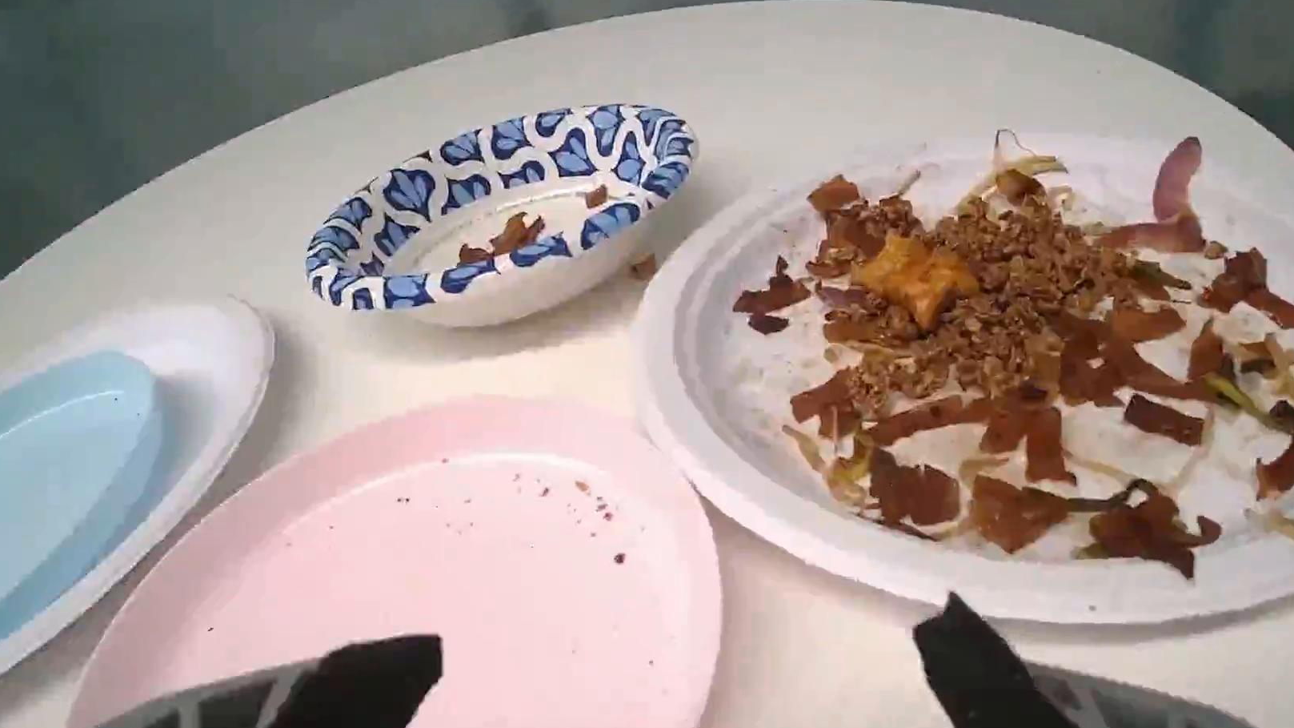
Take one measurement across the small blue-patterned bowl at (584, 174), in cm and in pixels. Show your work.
Physical span ≈ 16.5 cm
Edges: (308, 280), (692, 162)
Apparent span = √((692 − 308)² + (280 − 162)²) = 402 px
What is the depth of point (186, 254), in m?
0.494
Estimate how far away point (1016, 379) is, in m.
0.239
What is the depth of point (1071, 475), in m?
0.210
